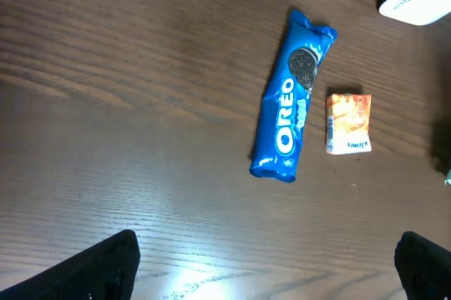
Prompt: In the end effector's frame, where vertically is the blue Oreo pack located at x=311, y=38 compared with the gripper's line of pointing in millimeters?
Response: up by 51

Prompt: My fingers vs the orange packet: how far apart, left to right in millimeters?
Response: right by 101

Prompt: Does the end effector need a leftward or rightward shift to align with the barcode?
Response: right

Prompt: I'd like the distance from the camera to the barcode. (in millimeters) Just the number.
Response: 338

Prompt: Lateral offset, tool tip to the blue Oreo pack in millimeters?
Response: right by 52

